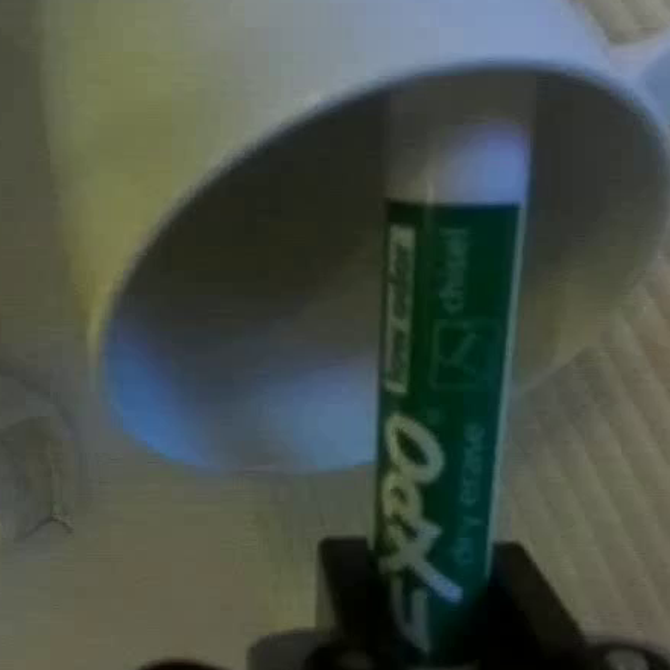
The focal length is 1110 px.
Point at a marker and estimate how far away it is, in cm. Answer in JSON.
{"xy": [459, 116], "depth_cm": 12.0}
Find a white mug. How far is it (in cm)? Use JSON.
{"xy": [243, 17], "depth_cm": 12.7}
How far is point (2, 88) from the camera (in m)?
0.233
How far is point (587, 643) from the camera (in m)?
0.134
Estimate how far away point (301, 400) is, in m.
0.163
